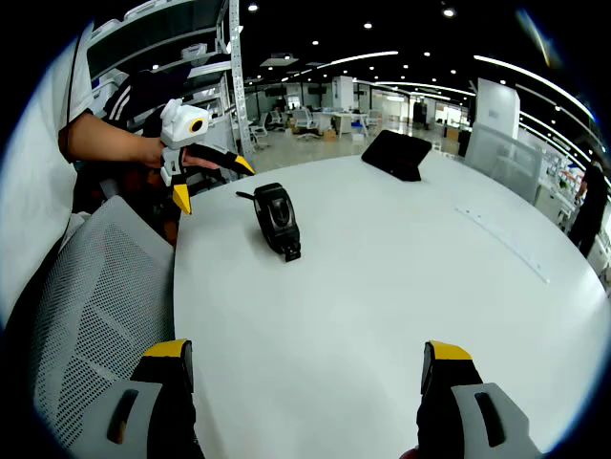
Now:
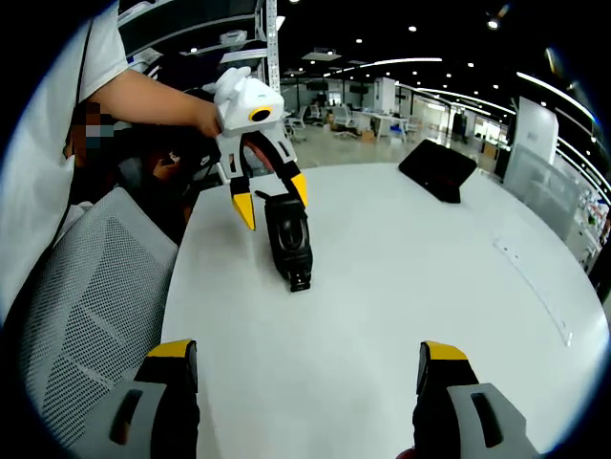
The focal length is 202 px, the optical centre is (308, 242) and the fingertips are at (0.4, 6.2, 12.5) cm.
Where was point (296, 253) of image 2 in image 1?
[285, 229]
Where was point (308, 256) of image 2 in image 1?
[296, 231]
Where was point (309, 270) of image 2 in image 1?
[298, 243]
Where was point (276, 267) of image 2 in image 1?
[269, 245]
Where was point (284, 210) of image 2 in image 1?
[273, 194]
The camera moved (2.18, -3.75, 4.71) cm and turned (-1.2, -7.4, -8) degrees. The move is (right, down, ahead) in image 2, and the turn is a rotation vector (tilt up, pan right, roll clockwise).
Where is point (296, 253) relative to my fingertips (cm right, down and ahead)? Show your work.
Match in image 1: (285, 229)
Lens distortion: small
Without the rotation = (285, 229) rotated by (1.2, 7.4, 8) degrees = (313, 224)
Parallax in y = 224 - 253 = -29 px
Pixels from centre = 224 - 242 = -18 px
Depth = (focal length * move down - pixels from centre * move ahead) / parallax = (202 * (-3.75) - (-18) * 4.71) / (-29) = (-757.5 - (-84.78)) / (-29) = -672.72 / (-29) = 23.2 cm
Right of the camera = (x - centre x) * depth / focal length = (296 - 308) * 23.2 / 202 = -1.4 cm
Down from the camera = (y - centre y) * depth / focal length = (253 - 242) * 23.2 / 202 = 1.3 cm
From the fingertips = (right, down, depth) - fingertips = (-1.4, 1.3, 23.2) - (0.4, 6.2, 12.5) = (-1.8, -4.9, 10.7) cm
Would the fingertips close on that exact spot? no
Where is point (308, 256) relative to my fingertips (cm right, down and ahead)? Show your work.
Match in image 1: (296, 231)
Lens distortion: small
Without the rotation = (296, 231) rotated by (1.2, 7.4, 8) degrees = (324, 227)
Parallax in y = 227 - 256 = -29 px
Pixels from centre = 227 - 242 = -15 px
Depth = (focal length * move down - pixels from centre * move ahead) / parallax = (202 * (-3.75) - (-15) * 4.71) / (-29) = (-757.5 - (-70.65)) / (-29) = -686.85 / (-29) = 23.7 cm
Right of the camera = (x - centre x) * depth / focal length = (308 - 308) * 23.7 / 202 = 0.0 cm
Down from the camera = (y - centre y) * depth / focal length = (256 - 242) * 23.7 / 202 = 1.6 cm
From the fingertips = (right, down, depth) - fingertips = (0.0, 1.6, 23.7) - (0.4, 6.2, 12.5) = (-0.4, -4.6, 11.2) cm
Would the fingertips close on that exact spot? no
